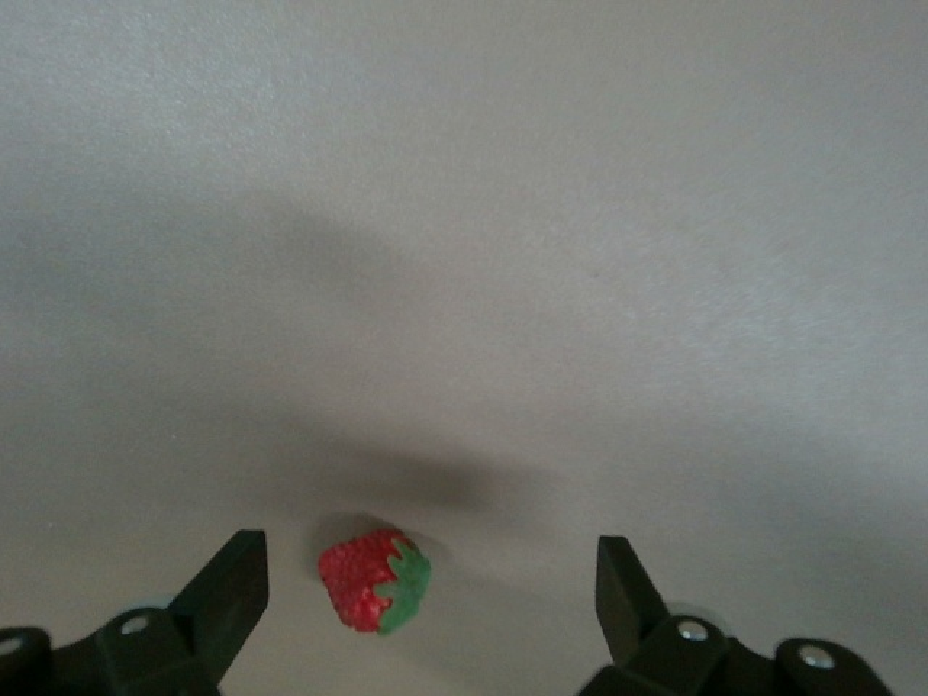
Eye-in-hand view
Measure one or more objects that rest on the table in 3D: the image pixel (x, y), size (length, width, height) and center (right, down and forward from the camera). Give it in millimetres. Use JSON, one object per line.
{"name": "red toy strawberry", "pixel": [377, 580], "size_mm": [35, 24, 26], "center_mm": [-29, 72, 181]}

